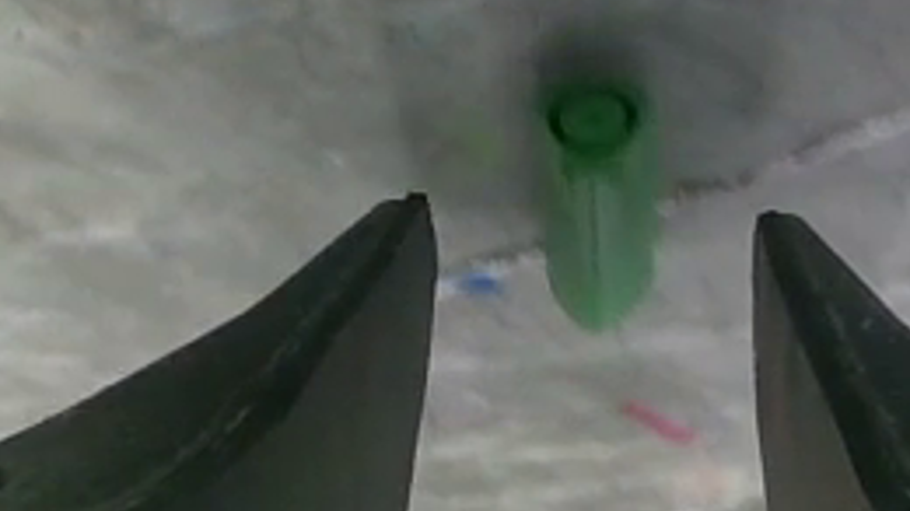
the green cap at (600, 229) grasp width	1 centimeter
